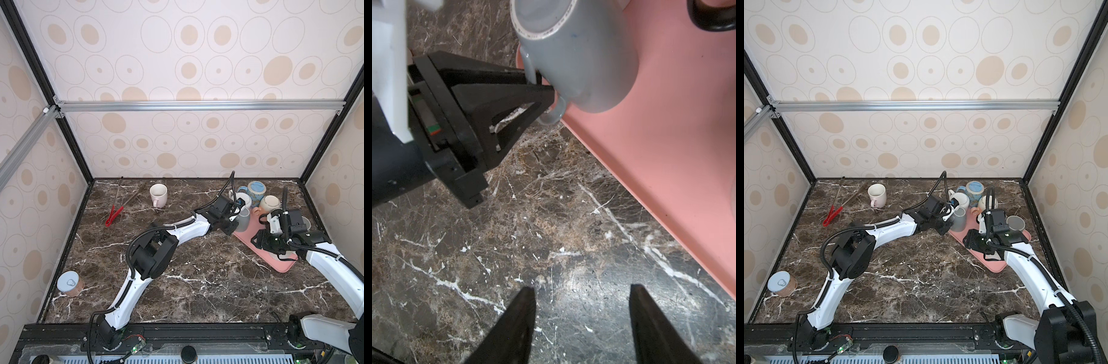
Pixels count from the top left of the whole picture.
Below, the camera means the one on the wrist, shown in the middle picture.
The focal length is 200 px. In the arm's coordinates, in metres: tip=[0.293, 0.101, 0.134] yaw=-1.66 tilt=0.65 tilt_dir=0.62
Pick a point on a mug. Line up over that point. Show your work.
Mug: at (575, 53)
Where the gripper would land: (634, 234)
Offset right in the picture: about -0.022 m
Offset up in the picture: about 0.131 m
Picture right, in the arm's axes = (cos(yaw), sin(yaw)) = (cos(-1.66), sin(-1.66)) = (-0.089, -0.996)
Picture up, in the arm's axes = (-sin(yaw), cos(yaw)) = (0.996, -0.089)
Move = offset right * picture right + offset up * picture up = -0.022 * (-0.089, -0.996) + 0.131 * (0.996, -0.089) = (0.132, 0.010) m
Target = tip + move = (0.293, 0.101) + (0.132, 0.010) = (0.425, 0.111) m
Length of the move = sqrt(0.132^2 + 0.010^2) = 0.132 m
Lined up before moving (within 0.02 m)? 0.132 >= 0.02, so no
